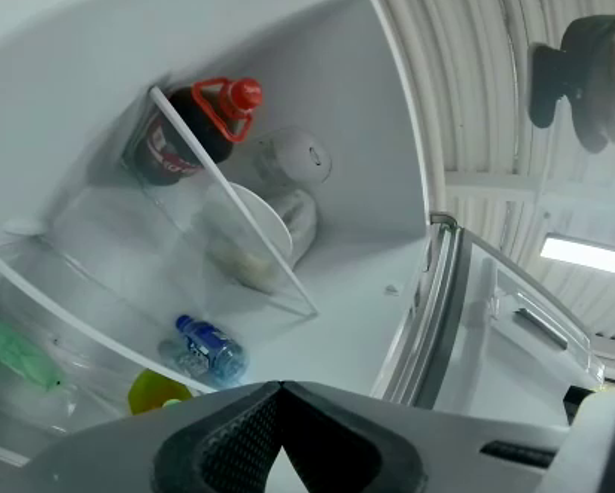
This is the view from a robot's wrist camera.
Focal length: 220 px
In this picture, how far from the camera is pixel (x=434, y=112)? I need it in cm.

128.7 cm

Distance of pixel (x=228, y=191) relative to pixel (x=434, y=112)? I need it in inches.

63.3 in

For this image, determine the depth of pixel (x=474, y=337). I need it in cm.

28.5 cm

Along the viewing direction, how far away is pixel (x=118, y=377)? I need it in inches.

12.9 in

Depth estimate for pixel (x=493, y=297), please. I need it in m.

0.304 m

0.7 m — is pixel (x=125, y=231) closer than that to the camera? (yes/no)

yes

